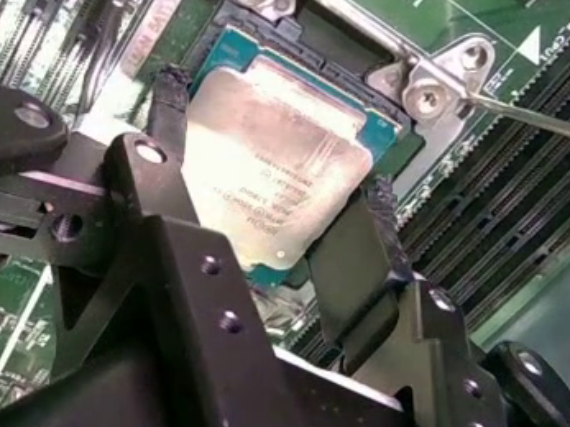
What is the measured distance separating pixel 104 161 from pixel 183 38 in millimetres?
40

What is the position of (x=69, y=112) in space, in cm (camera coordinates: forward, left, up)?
(14.3, 4.9, 2.3)

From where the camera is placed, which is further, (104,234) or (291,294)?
(291,294)

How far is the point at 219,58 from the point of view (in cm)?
13.7

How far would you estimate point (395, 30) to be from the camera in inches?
5.64

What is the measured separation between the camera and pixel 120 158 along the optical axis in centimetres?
10.6

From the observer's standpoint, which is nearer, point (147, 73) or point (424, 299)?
point (424, 299)

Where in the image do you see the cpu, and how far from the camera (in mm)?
[271, 191], 146 mm

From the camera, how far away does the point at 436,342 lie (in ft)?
0.342

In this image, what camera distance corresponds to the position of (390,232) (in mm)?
138

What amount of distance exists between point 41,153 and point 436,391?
68 millimetres

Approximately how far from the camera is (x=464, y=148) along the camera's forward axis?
0.160m

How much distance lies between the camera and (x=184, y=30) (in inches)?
5.42

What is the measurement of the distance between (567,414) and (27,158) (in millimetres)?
94

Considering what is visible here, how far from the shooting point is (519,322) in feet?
0.621

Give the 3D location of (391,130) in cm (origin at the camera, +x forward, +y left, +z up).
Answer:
(15.1, -2.4, 1.9)

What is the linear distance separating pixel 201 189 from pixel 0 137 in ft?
0.185
